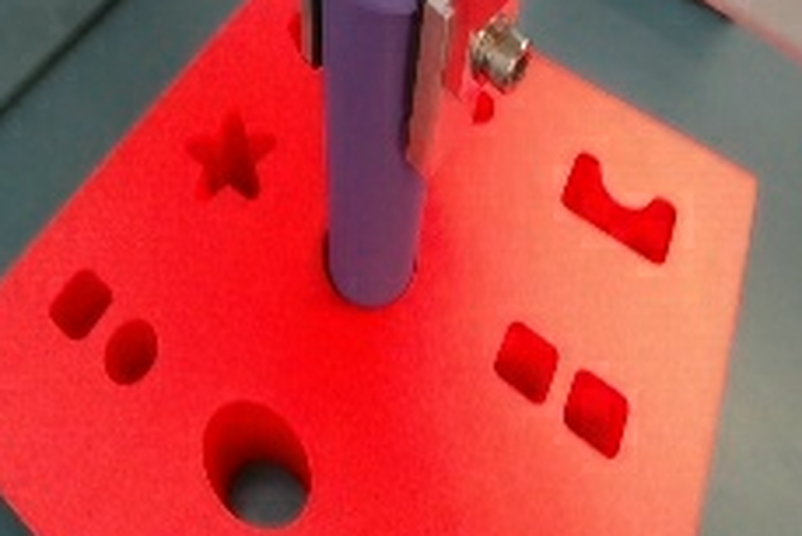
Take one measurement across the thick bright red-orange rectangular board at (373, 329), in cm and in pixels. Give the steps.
Real span ≈ 24.9 cm
Opposite edges: (20, 265), (719, 392)
Span in the image = √((719 − 20)² + (392 − 265)²) = 710 px
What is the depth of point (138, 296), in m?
0.20
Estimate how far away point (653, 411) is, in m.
0.18
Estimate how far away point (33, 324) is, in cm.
19.1
